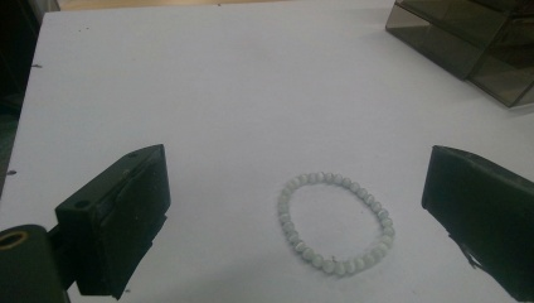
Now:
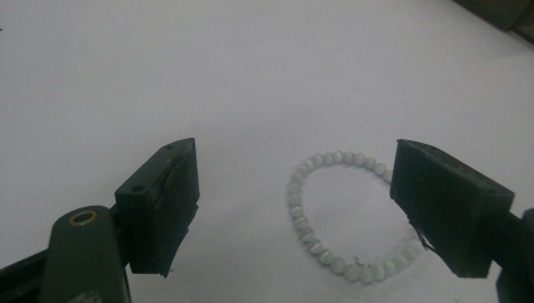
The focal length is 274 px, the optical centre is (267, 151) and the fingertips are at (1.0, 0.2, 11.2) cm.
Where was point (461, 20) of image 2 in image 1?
[427, 70]
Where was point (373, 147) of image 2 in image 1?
[350, 169]
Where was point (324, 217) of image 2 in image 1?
[307, 224]
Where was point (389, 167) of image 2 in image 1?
[362, 186]
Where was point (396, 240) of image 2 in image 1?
[366, 244]
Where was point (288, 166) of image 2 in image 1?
[278, 183]
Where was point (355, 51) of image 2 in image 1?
[338, 91]
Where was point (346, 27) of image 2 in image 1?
[332, 70]
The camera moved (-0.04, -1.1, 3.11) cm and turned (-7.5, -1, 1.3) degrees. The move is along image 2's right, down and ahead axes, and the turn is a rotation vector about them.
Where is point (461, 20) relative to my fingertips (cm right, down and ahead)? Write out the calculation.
Match in image 1: (427, 70)
Lens distortion: small
With the camera's turn undone = (427, 70) rotated by (7.5, 1, -1.3) degrees = (439, 24)
Shift in x = 439 - 461 = -22 px
Pixels from centre = 439 - 267 = 172 px
Depth = (focal length * move right - pixels from centre * move ahead) / shift = (274 * (-0.04) - 172 * 3.11) / (-22) = (-10.96 - 534.92) / (-22) = -545.88 / (-22) = 24.8 cm
Right of the camera: about 17.8 cm
Down from the camera: about -12.0 cm
Offset = (right, down, depth) - fingertips = (17.8, -12.0, 24.8) - (1.0, 0.2, 11.2) = (16.8, -12.2, 13.6) cm
Between the fingers? no
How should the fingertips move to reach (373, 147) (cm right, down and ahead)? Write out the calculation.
Match in image 1: (350, 169)
Lens distortion: small
With the camera's turn undone = (350, 169) rotated by (7.5, 1, -1.3) degrees = (355, 131)
Shift in x = 355 - 373 = -18 px
Pixels from centre = 355 - 267 = 88 px
Depth = (focal length * move right - pixels from centre * move ahead) / shift = (274 * (-0.04) - 88 * 3.11) / (-18) = (-10.96 - 273.68) / (-18) = -284.64 / (-18) = 15.8 cm
Right of the camera = (x - centre x) * depth / focal length = (373 - 267) * 15.8 / 274 = 6.1 cm
Down from the camera = (y - centre y) * depth / focal length = (147 - 151) * 15.8 / 274 = -0.2 cm
Offset = (right, down, depth) - fingertips = (6.1, -0.2, 15.8) - (1.0, 0.2, 11.2) = (5.1, -0.4, 4.6) cm
Between the fingers? no
